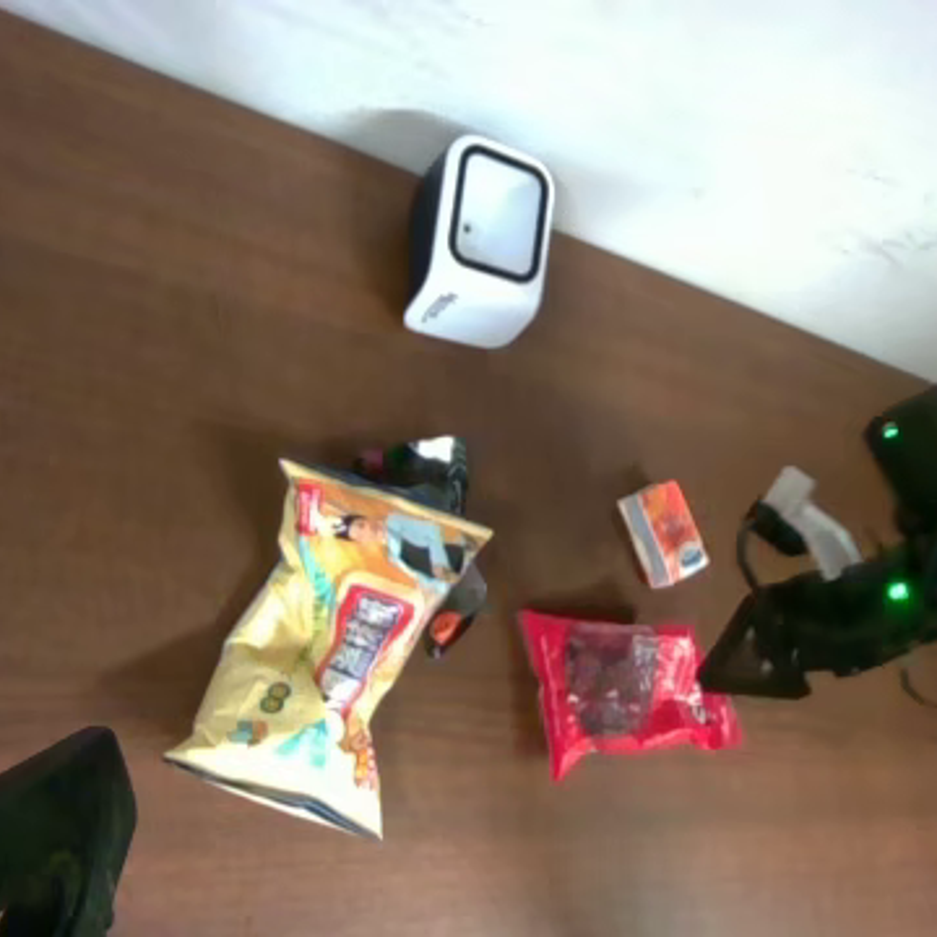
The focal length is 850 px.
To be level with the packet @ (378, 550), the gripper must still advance 33 centimetres.
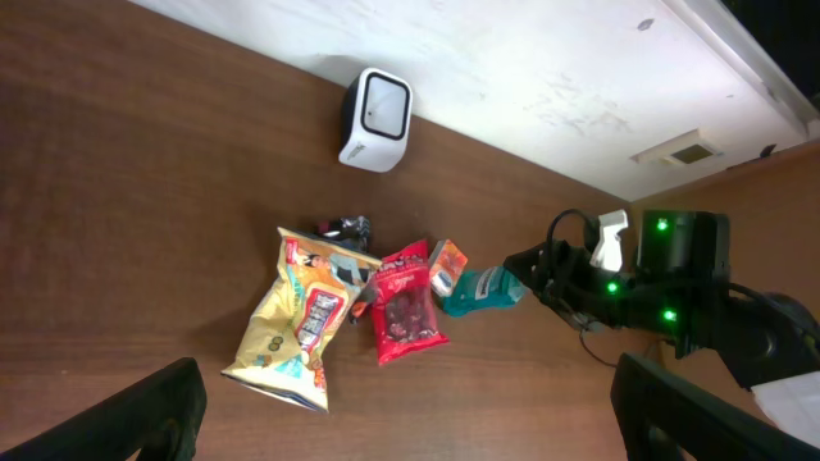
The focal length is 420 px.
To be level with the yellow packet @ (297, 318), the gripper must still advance 31 centimetres.
